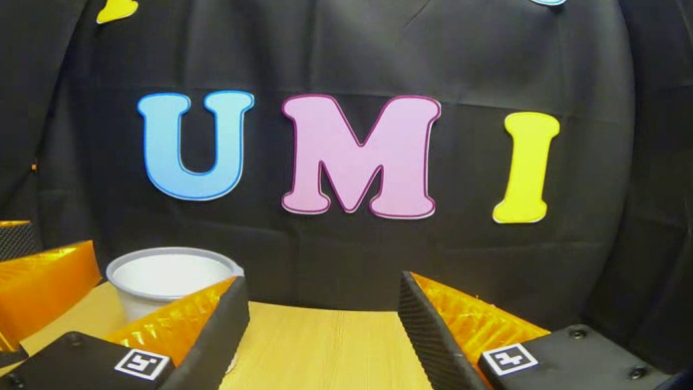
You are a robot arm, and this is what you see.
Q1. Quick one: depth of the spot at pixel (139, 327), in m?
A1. 0.089 metres

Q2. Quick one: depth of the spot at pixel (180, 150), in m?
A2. 0.579 metres

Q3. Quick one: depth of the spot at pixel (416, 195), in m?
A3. 0.562 metres

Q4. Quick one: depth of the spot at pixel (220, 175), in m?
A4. 0.583 metres

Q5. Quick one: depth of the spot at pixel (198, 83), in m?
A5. 0.548 metres

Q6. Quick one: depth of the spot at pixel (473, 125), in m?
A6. 0.531 metres

